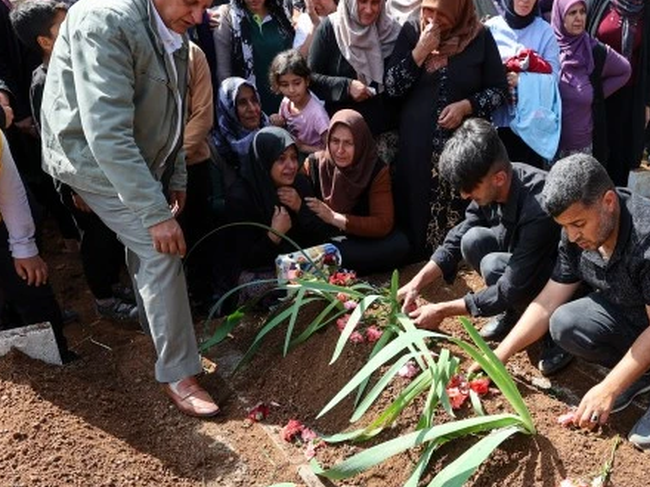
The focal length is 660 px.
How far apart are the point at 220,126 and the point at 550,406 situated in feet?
7.04

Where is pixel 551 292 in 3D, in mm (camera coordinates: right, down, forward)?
(818, 179, 2372)

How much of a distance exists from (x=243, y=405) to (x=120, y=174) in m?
0.98

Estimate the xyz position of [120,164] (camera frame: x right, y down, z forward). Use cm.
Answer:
(-62, -24, 202)

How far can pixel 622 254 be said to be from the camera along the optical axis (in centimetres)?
209

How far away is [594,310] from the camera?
232 cm

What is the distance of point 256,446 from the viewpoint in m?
2.22

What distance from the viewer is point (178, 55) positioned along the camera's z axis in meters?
2.27

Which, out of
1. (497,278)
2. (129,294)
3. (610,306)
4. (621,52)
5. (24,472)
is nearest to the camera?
(24,472)

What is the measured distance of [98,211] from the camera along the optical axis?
227cm

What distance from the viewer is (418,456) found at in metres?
2.00

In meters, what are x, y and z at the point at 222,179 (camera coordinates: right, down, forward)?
(-0.52, -0.32, 3.37)

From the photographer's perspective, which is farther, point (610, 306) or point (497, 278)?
point (497, 278)

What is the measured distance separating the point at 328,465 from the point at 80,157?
1286 mm

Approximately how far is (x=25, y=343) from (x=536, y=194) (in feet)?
6.51

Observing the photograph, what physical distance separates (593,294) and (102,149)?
176cm

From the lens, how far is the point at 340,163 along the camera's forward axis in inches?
127

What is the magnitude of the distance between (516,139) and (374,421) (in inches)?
83.4

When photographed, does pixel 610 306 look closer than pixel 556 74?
Yes

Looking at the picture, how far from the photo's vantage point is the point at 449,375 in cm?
196

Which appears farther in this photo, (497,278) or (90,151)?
(497,278)

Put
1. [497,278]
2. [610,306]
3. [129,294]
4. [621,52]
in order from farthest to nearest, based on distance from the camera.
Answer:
[621,52] → [129,294] → [497,278] → [610,306]

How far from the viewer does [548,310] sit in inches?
92.9
